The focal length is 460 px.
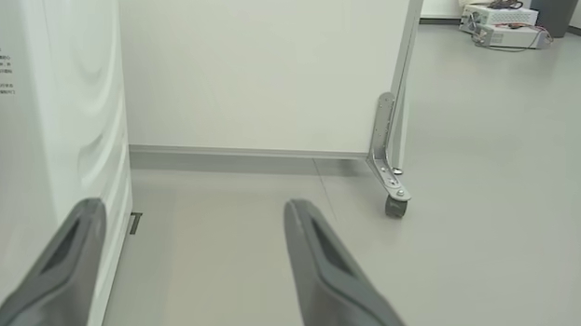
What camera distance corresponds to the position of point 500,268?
0.914 m

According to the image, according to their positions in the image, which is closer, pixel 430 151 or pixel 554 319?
pixel 554 319

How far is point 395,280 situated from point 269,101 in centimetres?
47.4

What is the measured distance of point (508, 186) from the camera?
47.99 inches

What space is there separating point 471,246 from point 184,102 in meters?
0.661

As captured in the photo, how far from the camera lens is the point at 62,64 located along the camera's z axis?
1.490ft

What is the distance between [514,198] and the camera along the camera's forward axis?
116.7cm

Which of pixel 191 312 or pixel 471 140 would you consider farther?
pixel 471 140

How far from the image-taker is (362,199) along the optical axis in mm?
1102

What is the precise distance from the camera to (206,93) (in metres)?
1.048

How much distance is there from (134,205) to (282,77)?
437 mm

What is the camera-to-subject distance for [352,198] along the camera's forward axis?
3.631 ft

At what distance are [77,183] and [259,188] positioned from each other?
63.8 cm

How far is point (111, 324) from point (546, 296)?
72.1cm

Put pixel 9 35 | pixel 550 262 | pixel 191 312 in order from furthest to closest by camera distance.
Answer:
1. pixel 550 262
2. pixel 191 312
3. pixel 9 35

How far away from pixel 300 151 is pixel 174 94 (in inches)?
12.93

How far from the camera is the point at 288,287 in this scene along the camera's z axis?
0.808m

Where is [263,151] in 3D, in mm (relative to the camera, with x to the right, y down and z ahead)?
(-68, -28, 1131)

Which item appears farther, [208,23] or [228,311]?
[208,23]

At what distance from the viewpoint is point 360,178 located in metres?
1.200

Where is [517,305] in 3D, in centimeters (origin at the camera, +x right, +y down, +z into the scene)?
(36.0, 23.5, 82.3)

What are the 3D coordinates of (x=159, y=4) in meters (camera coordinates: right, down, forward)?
(-0.274, -0.334, 0.956)

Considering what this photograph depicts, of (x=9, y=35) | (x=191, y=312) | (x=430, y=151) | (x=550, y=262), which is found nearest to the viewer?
(x=9, y=35)
